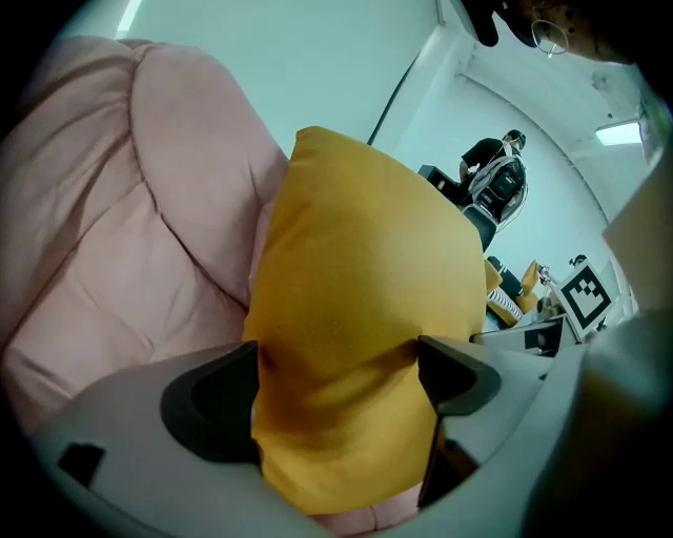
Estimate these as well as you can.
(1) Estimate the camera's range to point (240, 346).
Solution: 3.4 in
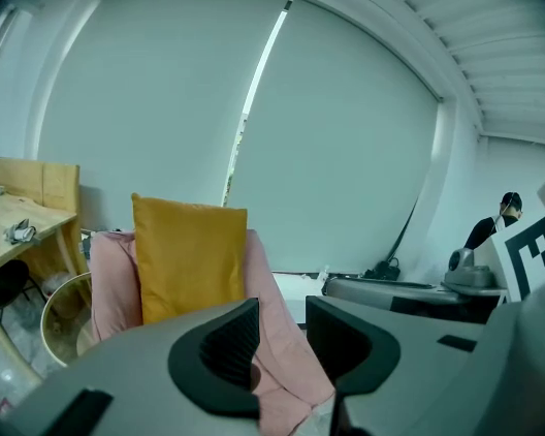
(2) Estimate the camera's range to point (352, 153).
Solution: 38.5 in
